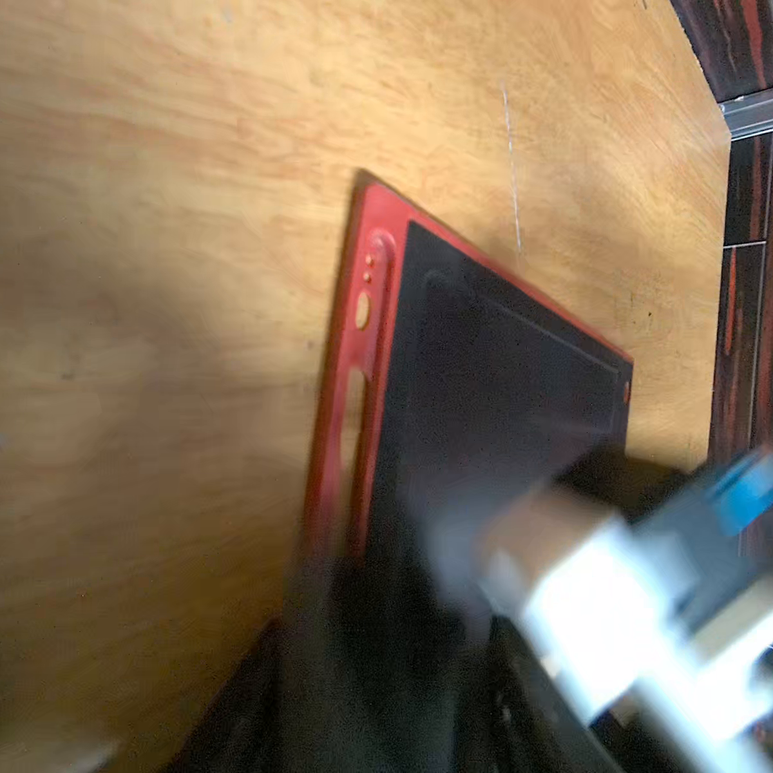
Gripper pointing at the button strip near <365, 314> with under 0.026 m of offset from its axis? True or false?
false
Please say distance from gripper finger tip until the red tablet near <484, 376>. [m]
about 0.081 m
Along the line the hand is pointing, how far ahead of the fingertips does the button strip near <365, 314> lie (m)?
about 0.042 m
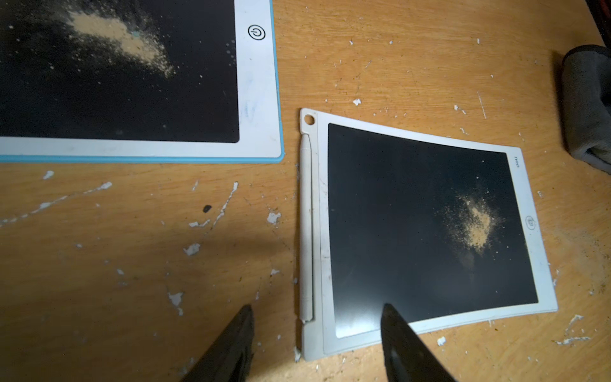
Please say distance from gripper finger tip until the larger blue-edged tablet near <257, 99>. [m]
about 0.131 m
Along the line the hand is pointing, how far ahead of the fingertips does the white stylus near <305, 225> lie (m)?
about 0.058 m
